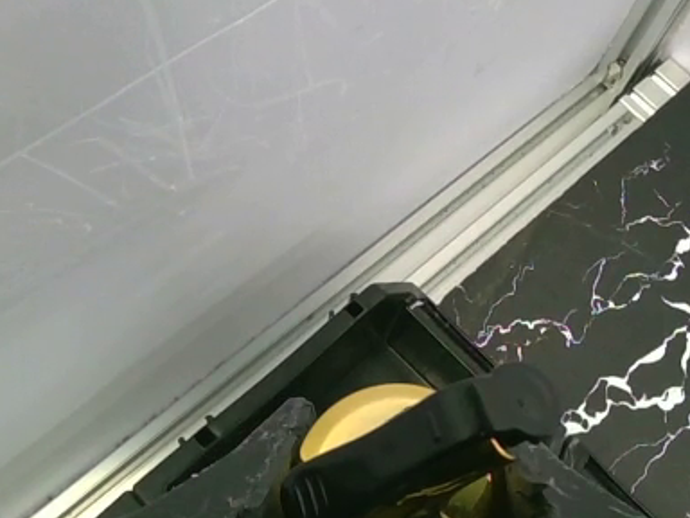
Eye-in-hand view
the spot at (153, 434) range from camera: 41 cm.
distance camera to the spot at (85, 513): 39 cm.
3D distance between the spot at (85, 513) and the spot at (432, 331): 22 cm.
the spot at (45, 482) depth value: 38 cm.
point-to-point distance the spot at (344, 15)–the spot at (45, 482): 28 cm.
depth of the spot at (220, 486): 9 cm.
